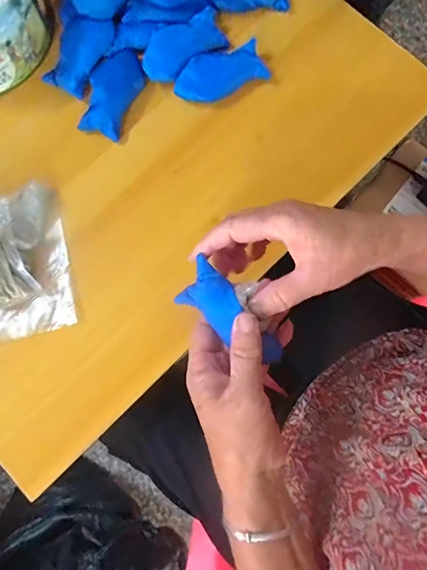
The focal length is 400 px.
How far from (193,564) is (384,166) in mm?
640

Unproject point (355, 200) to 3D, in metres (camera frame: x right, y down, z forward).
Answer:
(0.231, -0.137, 0.653)

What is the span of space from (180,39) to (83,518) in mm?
735

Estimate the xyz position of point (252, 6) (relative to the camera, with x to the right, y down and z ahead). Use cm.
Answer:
(4.3, -31.2, 45.0)

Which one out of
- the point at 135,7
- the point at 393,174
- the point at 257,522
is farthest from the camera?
the point at 393,174

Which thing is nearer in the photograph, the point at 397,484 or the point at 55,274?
the point at 397,484

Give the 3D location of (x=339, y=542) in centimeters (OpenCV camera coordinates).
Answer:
(9.0, 18.2, 28.5)

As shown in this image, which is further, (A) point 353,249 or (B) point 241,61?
(B) point 241,61

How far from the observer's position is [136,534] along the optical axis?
64.8 cm

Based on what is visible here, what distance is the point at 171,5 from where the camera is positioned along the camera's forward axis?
1.418 feet

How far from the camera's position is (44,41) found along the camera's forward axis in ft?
1.454

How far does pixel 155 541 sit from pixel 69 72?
0.670m

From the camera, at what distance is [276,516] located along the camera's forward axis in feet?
0.920

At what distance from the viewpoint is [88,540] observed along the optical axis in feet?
2.162

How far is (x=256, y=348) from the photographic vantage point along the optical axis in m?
0.278

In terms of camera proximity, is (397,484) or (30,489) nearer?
(397,484)

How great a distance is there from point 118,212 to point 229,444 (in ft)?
0.968

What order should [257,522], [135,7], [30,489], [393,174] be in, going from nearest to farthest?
[257,522], [30,489], [135,7], [393,174]

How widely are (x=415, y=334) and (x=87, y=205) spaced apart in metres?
0.389

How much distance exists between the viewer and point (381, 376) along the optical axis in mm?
393

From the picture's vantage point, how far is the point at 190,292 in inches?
12.34

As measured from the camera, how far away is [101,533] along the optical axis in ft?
2.167

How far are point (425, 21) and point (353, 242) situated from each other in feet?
3.635
